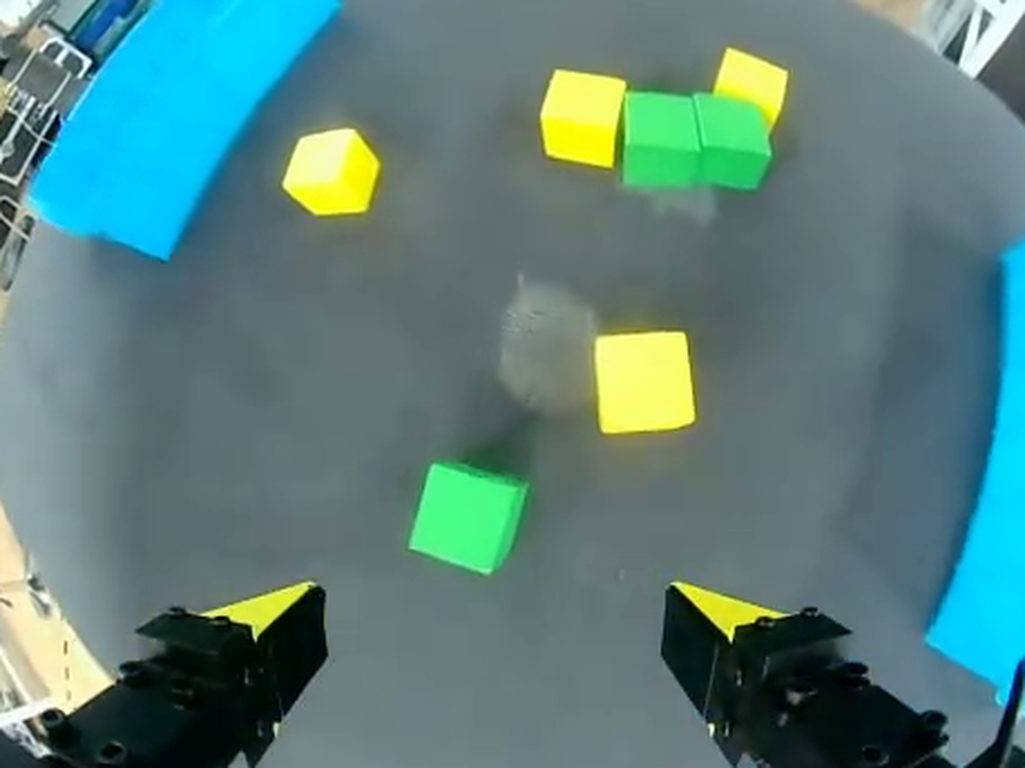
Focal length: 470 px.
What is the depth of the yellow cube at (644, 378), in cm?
14.4
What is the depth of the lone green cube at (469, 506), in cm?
15.3
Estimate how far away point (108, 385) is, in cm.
21.8
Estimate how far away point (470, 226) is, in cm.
18.3
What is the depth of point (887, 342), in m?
0.149
